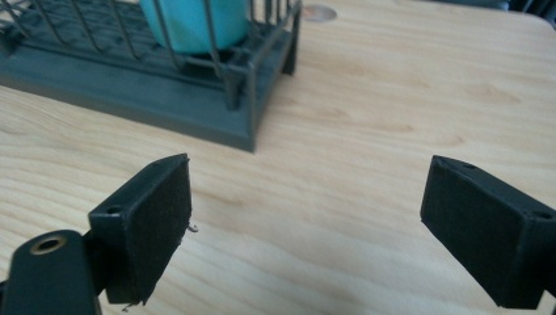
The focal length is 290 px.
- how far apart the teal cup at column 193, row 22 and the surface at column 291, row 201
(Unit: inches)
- 4 in
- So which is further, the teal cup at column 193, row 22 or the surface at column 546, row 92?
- The surface at column 546, row 92
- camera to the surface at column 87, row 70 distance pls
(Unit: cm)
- 20 cm
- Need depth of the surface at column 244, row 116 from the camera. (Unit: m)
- 0.18 m
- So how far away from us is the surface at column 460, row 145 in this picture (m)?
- 0.19 m
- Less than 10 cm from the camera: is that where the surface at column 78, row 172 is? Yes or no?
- No
